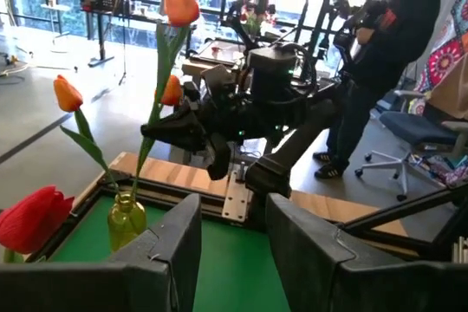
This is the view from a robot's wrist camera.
### Could you tell me how far to the left or right the leaf at (82, 126) is from the fingers? Report lengths in centimeters. No need to be exact.
Left: 18 cm.

### Robot, how far forward along the gripper's axis is the leaf at (82, 126) from your fingertips? Report lengths in centimeters. No need to be exact.
27 cm.

